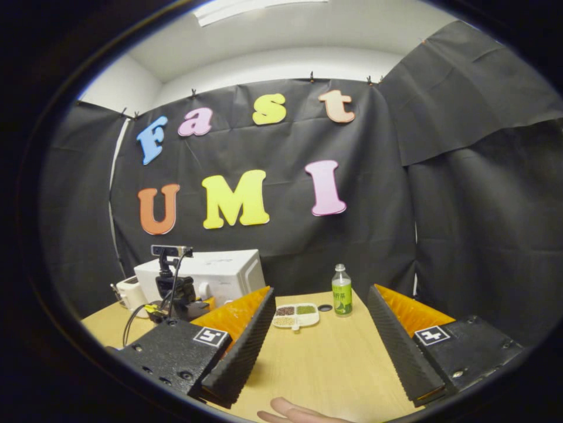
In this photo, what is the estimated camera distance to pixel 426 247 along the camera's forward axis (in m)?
0.62

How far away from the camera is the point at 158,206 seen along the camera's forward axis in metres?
0.87

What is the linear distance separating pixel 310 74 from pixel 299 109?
16.51 inches

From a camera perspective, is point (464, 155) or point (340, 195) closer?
point (464, 155)

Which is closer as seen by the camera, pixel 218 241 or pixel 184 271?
pixel 184 271

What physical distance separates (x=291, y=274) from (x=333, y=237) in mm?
268

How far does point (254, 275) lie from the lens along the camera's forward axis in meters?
0.61

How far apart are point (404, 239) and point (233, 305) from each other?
0.86 metres

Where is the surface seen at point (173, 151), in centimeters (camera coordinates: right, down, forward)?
(-63.7, -37.9, 89.8)

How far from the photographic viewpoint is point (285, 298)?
2.358ft

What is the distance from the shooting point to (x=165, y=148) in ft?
2.91

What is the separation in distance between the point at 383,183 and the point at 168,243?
1144 mm

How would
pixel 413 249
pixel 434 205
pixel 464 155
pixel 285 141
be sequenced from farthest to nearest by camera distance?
pixel 285 141 > pixel 413 249 > pixel 434 205 > pixel 464 155

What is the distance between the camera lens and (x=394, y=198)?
750 mm

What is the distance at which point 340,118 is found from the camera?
2.757ft

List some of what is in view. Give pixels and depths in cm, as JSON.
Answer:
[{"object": "food tray", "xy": [295, 315], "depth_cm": 54.9}]

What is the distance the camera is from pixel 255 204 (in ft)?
2.85

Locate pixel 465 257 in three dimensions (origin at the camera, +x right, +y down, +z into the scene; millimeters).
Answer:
(622, 184, 392)
